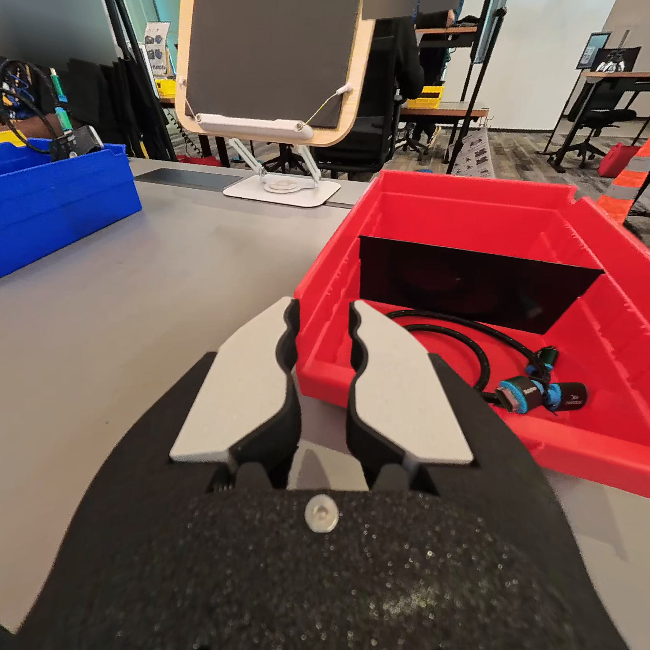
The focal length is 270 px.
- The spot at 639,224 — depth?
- 212.2 cm
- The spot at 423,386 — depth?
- 8.1 cm
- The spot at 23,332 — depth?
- 27.3 cm
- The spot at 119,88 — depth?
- 113.4 cm
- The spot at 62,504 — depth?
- 16.5 cm
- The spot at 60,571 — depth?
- 4.5 cm
